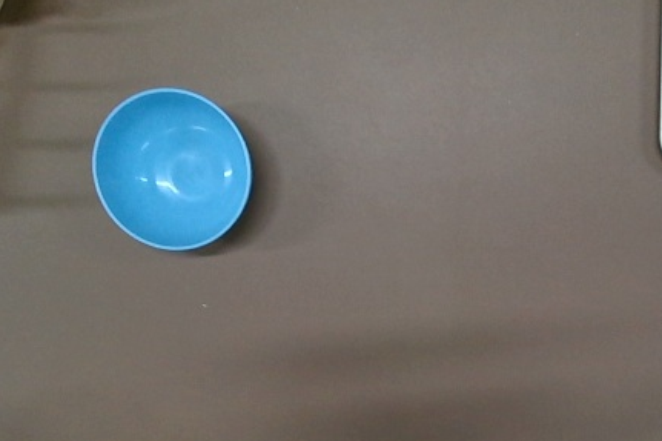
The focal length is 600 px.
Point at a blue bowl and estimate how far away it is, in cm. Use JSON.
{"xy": [171, 154], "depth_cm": 53.7}
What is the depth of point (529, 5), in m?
0.529
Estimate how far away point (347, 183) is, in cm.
55.4
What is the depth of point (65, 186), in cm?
55.6
